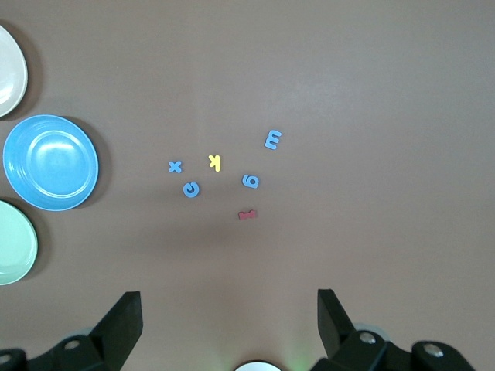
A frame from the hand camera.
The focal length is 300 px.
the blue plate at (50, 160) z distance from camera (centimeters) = 62.7
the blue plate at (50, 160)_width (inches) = 7.9
